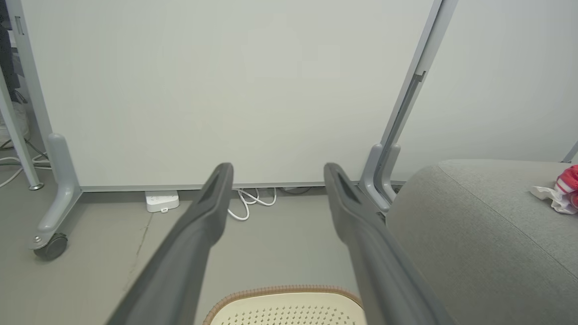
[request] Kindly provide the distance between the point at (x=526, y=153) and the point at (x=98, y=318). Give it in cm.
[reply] 164.3 cm
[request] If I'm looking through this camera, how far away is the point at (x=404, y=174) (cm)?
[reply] 99.0 cm
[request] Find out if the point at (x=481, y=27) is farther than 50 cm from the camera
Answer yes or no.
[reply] yes
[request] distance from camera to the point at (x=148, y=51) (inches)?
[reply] 21.2 in
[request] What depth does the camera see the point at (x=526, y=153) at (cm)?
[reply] 108.6 cm
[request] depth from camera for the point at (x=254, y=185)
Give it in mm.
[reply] 822 mm
